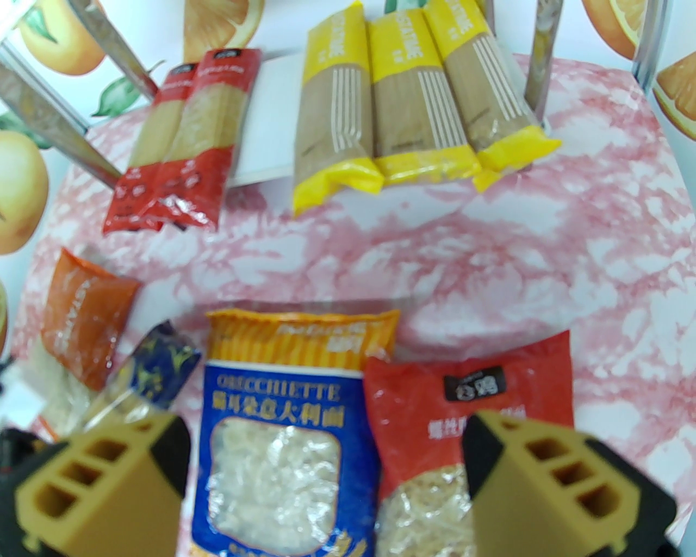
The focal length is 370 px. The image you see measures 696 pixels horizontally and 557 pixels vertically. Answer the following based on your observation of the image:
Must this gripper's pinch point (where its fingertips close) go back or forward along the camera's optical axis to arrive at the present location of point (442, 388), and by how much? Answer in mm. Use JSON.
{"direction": "forward", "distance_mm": 149}

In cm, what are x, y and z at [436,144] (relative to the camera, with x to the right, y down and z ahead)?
(8.6, -9.3, 26.3)

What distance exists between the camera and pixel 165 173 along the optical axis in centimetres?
33.1

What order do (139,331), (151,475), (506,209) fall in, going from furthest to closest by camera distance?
(139,331) → (506,209) → (151,475)

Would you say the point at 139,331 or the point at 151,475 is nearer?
the point at 151,475

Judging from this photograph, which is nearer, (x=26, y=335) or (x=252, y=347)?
(x=252, y=347)

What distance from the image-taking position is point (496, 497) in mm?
66

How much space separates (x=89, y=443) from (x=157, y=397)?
282mm

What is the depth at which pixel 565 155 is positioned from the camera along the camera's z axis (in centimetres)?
32.2

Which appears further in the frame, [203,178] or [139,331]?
[139,331]

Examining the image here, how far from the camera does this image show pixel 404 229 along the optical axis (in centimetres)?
34.6

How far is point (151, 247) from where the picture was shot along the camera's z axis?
44.0 centimetres

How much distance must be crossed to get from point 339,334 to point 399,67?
10.03 inches

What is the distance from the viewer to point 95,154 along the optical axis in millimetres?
337

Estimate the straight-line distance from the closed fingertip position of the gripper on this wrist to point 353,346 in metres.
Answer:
0.182

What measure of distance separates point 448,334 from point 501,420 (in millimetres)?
226

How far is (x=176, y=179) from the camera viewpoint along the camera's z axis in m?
0.324

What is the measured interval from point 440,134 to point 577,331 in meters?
0.210

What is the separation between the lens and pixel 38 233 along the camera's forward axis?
63.9 centimetres

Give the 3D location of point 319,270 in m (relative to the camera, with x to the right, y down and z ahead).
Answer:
(-0.006, 0.006, 0.356)

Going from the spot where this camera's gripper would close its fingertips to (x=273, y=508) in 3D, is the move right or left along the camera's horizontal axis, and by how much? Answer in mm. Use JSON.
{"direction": "left", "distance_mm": 45}

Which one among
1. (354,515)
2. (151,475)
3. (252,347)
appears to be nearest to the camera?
(151,475)

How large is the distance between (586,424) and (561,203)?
0.713ft

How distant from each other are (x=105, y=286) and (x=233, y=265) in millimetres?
186

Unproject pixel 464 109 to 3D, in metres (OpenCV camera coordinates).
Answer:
(0.119, -0.132, 0.273)

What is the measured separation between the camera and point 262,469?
25.8 cm

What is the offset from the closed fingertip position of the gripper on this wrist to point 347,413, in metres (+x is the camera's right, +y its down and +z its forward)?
(0.013, 0.061, 0.161)
